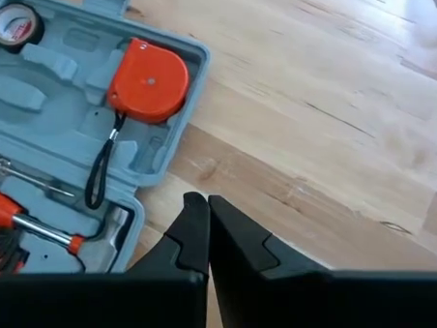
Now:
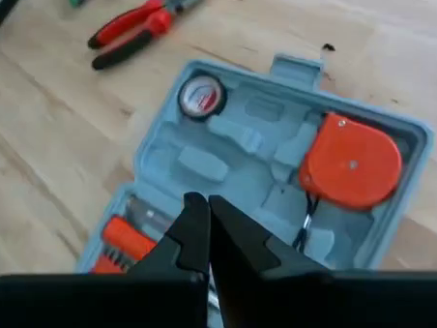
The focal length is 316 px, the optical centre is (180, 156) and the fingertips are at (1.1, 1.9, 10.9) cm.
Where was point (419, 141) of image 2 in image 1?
[201, 61]
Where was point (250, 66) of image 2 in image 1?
out of view
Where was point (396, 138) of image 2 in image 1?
[187, 61]
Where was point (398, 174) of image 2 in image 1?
[185, 87]
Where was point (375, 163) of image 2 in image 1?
[168, 79]
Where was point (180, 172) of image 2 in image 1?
out of view
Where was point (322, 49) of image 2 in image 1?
out of view
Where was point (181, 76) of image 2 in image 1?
out of view
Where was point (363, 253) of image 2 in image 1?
[159, 158]
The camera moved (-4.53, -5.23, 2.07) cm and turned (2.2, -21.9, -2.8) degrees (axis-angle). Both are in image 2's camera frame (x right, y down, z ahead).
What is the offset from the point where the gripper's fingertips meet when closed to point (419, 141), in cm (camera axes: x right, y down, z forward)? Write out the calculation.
In image 1: (201, 61)
Lens distortion: small
With the camera's turn undone = (201, 61) rotated by (-2.2, 21.9, 2.8) degrees = (336, 69)
Shift in x = 336 - 419 = -83 px
Pixels from centre = 336 - 180 = 156 px
Depth = (focal length · move right - pixels from centre · move ahead) / shift = (316 · (-4.53) - 156 · 2.07) / (-83) = (-1431.48 - 322.92) / (-83) = -1754.4 / (-83) = 21.1 cm
Right of the camera ≈ 16.2 cm
Down from the camera ≈ -1.0 cm
From the fingertips = (right, down, depth) - fingertips = (16.2, -1.0, 21.1) - (1.1, 1.9, 10.9) = (15.1, -2.9, 10.2) cm
Between the fingers? no
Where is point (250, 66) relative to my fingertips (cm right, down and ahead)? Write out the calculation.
In image 1: out of view, so can't triangulate
Depth by eye ≈ 30.0 cm
Right of the camera = (x - centre x) · depth / focal length = (250 - 180) · 30.0 / 316 = 6.6 cm
Down from the camera = (y - centre y) · depth / focal length = (66 - 156) · 30.0 / 316 = -8.5 cm
From the fingertips = (right, down, depth) - fingertips = (6.6, -8.5, 30.0) - (1.1, 1.9, 10.9) = (5.5, -10.4, 19.1) cm
Between the fingers? no
